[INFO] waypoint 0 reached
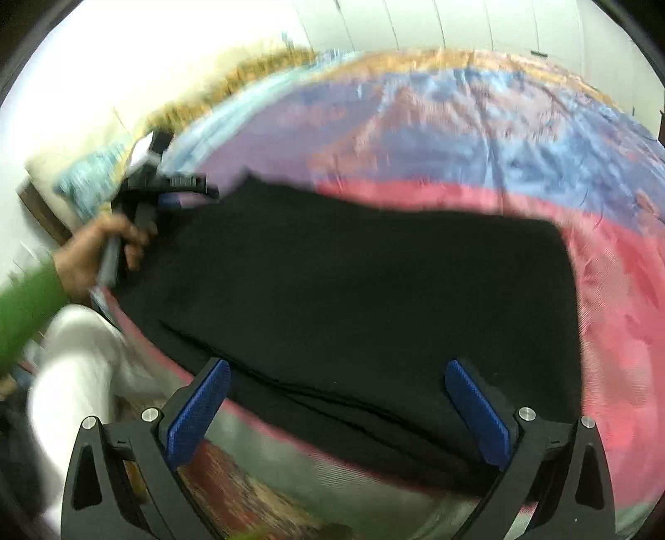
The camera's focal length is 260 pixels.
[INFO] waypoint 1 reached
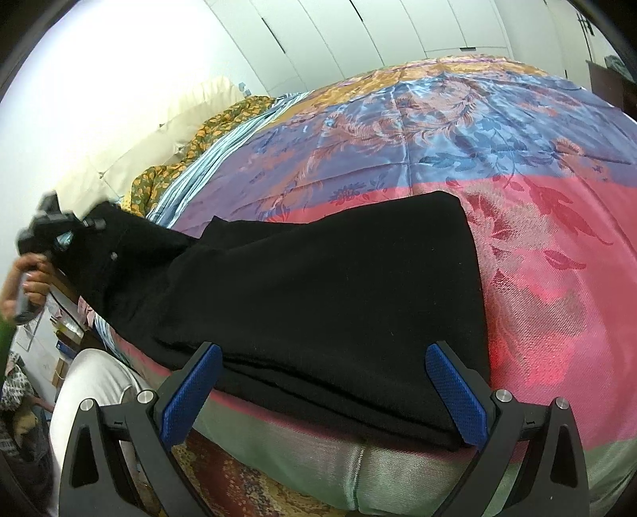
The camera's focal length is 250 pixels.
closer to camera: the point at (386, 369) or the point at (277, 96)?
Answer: point at (386, 369)
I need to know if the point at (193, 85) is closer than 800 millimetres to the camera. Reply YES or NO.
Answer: NO.
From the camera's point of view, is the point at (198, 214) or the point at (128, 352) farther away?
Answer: point at (198, 214)
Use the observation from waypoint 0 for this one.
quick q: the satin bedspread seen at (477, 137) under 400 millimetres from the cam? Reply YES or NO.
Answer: YES.
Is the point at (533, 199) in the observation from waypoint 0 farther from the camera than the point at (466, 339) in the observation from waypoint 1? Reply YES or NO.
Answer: YES.
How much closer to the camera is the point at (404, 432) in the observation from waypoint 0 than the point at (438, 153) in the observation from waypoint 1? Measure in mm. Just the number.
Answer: 189
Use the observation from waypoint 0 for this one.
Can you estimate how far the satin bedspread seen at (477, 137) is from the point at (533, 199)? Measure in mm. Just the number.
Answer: 145
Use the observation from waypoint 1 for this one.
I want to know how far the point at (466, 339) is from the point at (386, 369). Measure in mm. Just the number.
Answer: 46
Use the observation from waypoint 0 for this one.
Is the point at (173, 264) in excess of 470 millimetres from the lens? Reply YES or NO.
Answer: NO.
